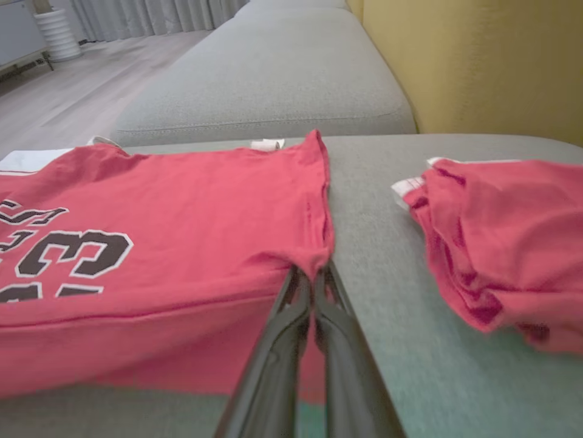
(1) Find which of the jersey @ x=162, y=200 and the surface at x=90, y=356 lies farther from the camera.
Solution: the jersey @ x=162, y=200
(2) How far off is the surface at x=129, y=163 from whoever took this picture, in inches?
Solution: 12.2 inches
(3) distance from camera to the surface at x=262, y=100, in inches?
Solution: 20.4 inches
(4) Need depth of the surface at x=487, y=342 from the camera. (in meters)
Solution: 0.144 meters
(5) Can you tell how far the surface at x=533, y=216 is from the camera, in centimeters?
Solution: 15.4 centimeters
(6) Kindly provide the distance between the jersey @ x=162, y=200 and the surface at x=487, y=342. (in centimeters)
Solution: 24.9 centimeters
